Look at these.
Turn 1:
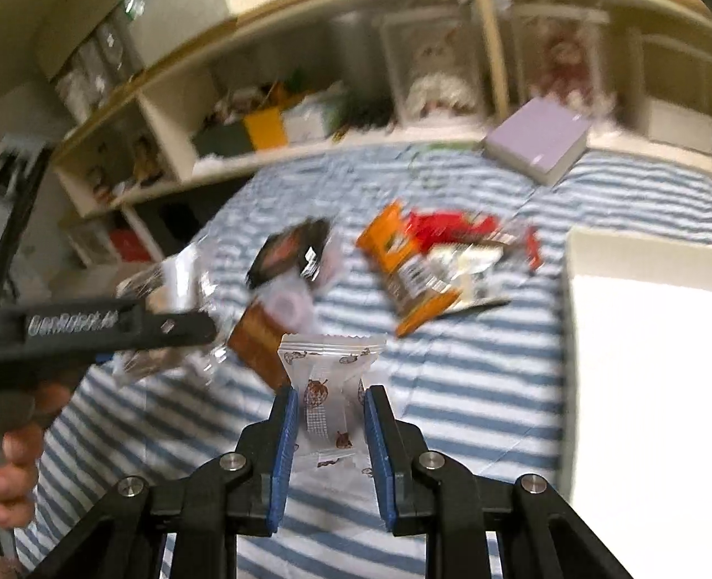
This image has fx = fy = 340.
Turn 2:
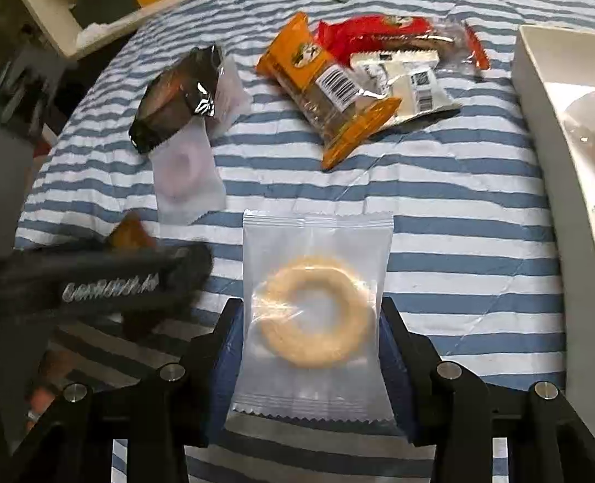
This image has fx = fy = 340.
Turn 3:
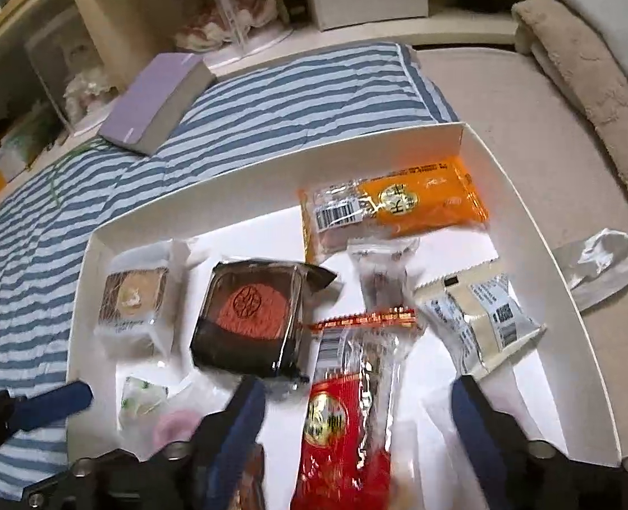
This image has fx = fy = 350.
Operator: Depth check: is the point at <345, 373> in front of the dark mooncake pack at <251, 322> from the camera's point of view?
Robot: yep
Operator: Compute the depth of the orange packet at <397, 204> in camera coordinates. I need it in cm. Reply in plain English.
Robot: Around 22.1 centimetres.
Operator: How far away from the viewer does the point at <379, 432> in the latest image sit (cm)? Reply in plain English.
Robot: That's 15.2 centimetres.
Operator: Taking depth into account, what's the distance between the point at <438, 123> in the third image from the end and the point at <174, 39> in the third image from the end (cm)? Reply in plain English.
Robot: Somewhere around 49.8 centimetres.
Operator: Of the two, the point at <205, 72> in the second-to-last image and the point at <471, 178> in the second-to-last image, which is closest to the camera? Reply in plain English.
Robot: The point at <471, 178> in the second-to-last image is closer to the camera.
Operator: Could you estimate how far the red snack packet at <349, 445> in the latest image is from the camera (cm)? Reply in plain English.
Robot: 14.5 centimetres.
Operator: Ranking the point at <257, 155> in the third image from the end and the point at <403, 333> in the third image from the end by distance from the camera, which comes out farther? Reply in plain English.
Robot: The point at <257, 155> in the third image from the end.
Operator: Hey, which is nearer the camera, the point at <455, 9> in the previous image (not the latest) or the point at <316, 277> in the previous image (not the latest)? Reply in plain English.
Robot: The nearer one is the point at <316, 277> in the previous image (not the latest).
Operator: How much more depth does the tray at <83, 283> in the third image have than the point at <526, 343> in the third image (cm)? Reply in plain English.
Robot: 5.2 centimetres, approximately.
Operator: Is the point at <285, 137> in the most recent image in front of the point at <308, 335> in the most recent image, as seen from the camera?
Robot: nope
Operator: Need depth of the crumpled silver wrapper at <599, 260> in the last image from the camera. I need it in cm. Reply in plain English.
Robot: It's 19.1 centimetres away.
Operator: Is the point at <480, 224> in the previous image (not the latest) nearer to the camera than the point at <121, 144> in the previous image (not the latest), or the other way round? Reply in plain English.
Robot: Should be the point at <480, 224> in the previous image (not the latest).
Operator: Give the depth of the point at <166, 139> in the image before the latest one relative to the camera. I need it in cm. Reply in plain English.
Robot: Around 21.6 centimetres.
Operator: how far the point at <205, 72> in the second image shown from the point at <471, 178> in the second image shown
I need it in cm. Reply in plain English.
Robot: Close to 19.0 centimetres.
